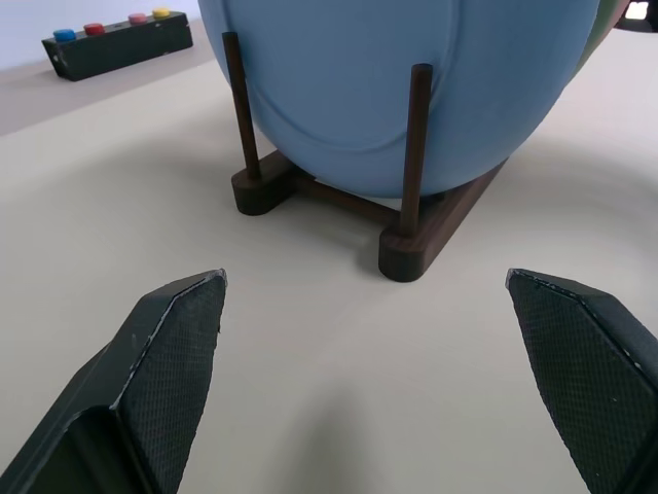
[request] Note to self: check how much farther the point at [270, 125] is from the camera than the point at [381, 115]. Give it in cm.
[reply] I'd say 4.4cm.
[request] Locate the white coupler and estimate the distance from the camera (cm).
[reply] I'd need a view that shows the white coupler, and this one doesn't.
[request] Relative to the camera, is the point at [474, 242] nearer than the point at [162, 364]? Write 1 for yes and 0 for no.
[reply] 0
